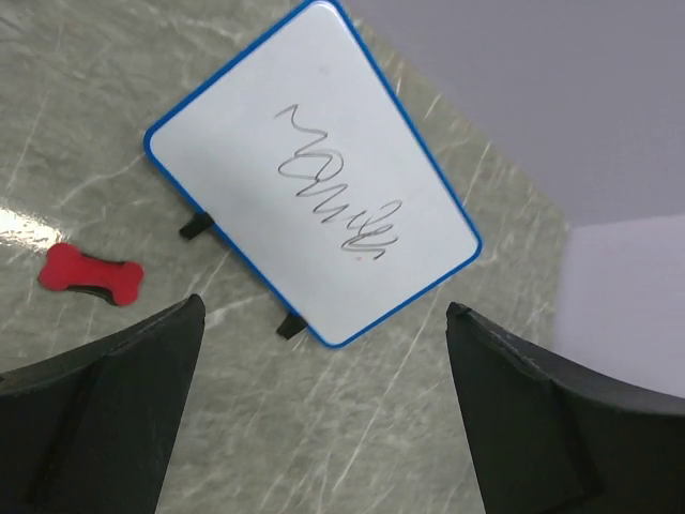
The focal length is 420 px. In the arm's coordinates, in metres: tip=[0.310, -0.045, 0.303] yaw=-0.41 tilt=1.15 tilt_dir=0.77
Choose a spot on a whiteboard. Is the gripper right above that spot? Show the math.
Whiteboard: pixel (298, 149)
Going straight down, the gripper lands at: (124, 307)
Gap right in the image ~ 0.115 m
Gap up in the image ~ 0.147 m
Image right, in the arm's axes = (cos(yaw), sin(yaw)) = (cos(-0.41), sin(-0.41)) = (0.917, -0.399)
Image up, in the arm's axes = (-sin(yaw), cos(yaw)) = (0.399, 0.917)
Move = gap right * image right + gap up * image up = 0.115 * (0.917, -0.399) + 0.147 * (0.399, 0.917) = (0.164, 0.089) m
Goal = tip + move = (0.310, -0.045) + (0.164, 0.089) = (0.474, 0.044) m
Length of the move = sqrt(0.164**2 + 0.089**2) = 0.187 m
Lined up (within 0.02 m)? 0.187 >= 0.02, so no
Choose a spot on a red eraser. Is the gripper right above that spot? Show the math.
Red eraser: pixel (70, 270)
Going straight down, the gripper lands at: (124, 307)
Gap right in the image ~ -0.046 m
Gap up in the image ~ 0.029 m
Image right, in the arm's axes = (cos(yaw), sin(yaw)) = (cos(-0.41), sin(-0.41)) = (0.917, -0.399)
Image up, in the arm's axes = (-sin(yaw), cos(yaw)) = (0.399, 0.917)
Move = gap right * image right + gap up * image up = -0.046 * (0.917, -0.399) + 0.029 * (0.399, 0.917) = (-0.031, 0.045) m
Goal = tip + move = (0.310, -0.045) + (-0.031, 0.045) = (0.279, 0.000) m
Length of the move = sqrt((-0.031)**2 + 0.045**2) = 0.055 m
Lined up (within 0.02 m)? 0.055 >= 0.02, so no
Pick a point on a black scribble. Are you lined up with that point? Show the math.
Black scribble: pixel (367, 230)
Going straight down, the gripper lands at: (124, 307)
Gap right in the image ~ 0.200 m
Gap up in the image ~ 0.080 m
Image right, in the arm's axes = (cos(yaw), sin(yaw)) = (cos(-0.41), sin(-0.41)) = (0.917, -0.399)
Image up, in the arm's axes = (-sin(yaw), cos(yaw)) = (0.399, 0.917)
Move = gap right * image right + gap up * image up = 0.200 * (0.917, -0.399) + 0.080 * (0.399, 0.917) = (0.215, -0.006) m
Goal = tip + move = (0.310, -0.045) + (0.215, -0.006) = (0.525, -0.051) m
Length of the move = sqrt(0.215**2 + (-0.006)**2) = 0.215 m
Lined up (within 0.02 m)? 0.215 >= 0.02, so no
